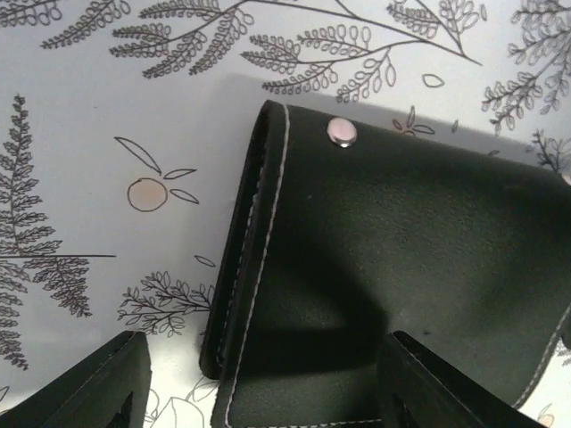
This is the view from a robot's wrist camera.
The distance between the lens and pixel (258,336) is 9 centimeters.
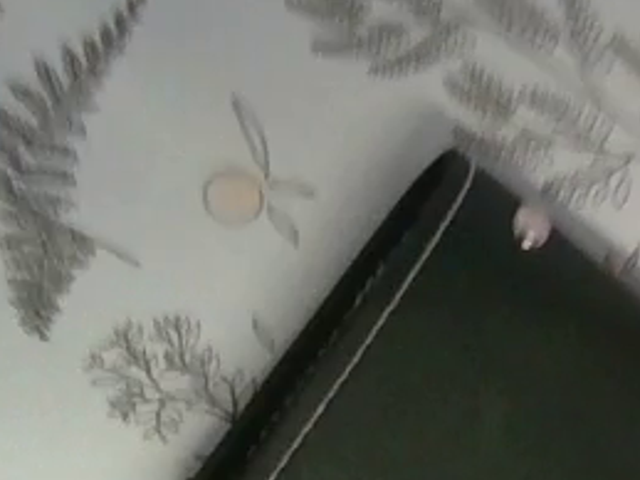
The distance between the lens and pixel (344,127) is 17 centimeters.
